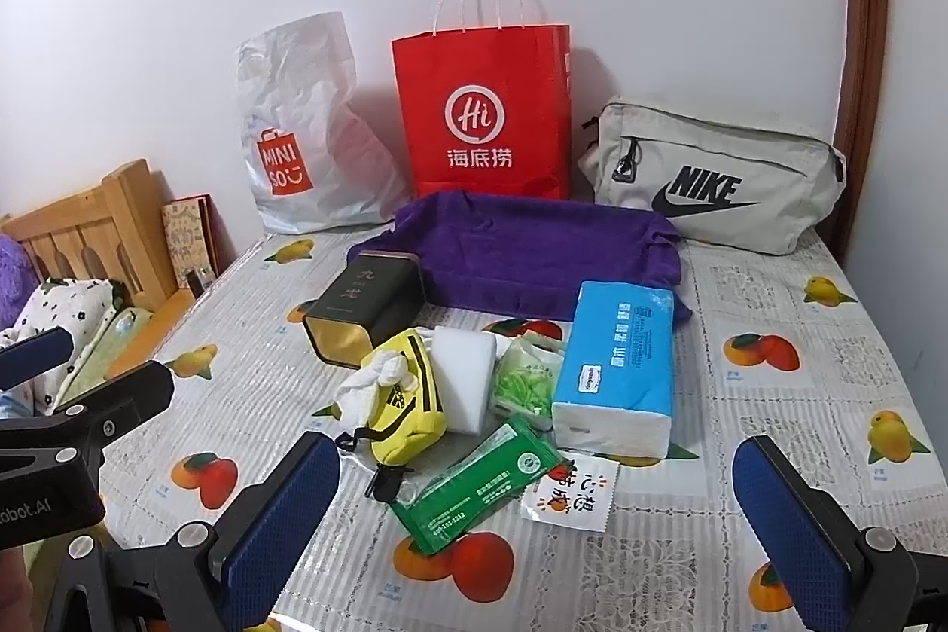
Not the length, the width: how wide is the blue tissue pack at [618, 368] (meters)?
0.086 m

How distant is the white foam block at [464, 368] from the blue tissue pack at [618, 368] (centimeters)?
11.8 cm

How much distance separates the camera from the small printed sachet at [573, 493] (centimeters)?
31.5 cm

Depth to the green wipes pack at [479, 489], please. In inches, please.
12.5 in

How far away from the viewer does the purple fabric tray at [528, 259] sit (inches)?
22.7 in

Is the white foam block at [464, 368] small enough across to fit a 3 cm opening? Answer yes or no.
No

